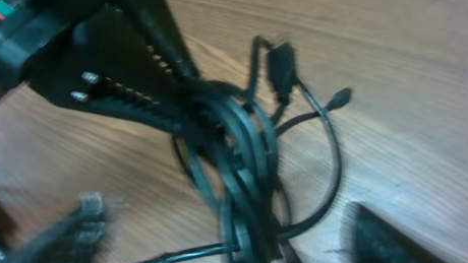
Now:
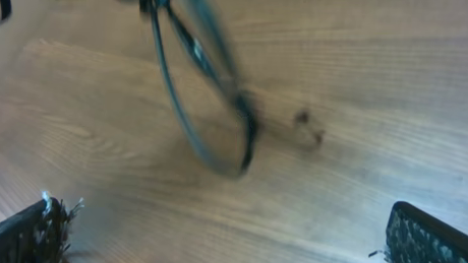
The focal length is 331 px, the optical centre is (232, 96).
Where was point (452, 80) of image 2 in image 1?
[414, 95]
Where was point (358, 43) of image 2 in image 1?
[339, 39]
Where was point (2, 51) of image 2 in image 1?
out of view
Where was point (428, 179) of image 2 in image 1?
[371, 180]
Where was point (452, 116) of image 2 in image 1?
[406, 128]
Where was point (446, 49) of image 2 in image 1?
[416, 65]
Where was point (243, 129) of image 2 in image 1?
hidden
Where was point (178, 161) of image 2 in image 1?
hidden
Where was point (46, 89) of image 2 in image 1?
hidden
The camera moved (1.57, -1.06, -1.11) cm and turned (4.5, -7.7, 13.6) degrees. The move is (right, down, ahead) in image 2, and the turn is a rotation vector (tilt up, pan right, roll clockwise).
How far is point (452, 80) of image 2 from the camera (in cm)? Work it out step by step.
In image 1: (414, 95)
Lens distortion: small
With the camera's turn undone = (414, 95) rotated by (-4.5, 7.7, -13.6) degrees = (473, 70)
Parallax in x = 473 − 452 = 21 px
Pixels from centre = 473 − 232 = 241 px
Depth = (focal length × move right − pixels from centre × move ahead) ÷ parallax = (331 × 1.57 − 241 × (-1.11)) ÷ 21 = (519.67 − (-267.51)) ÷ 21 = 787.18 ÷ 21 = 37.5 cm
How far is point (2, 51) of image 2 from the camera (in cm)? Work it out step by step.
In image 1: out of view, so can't triangulate
Estimated depth ≈ 88.9 cm
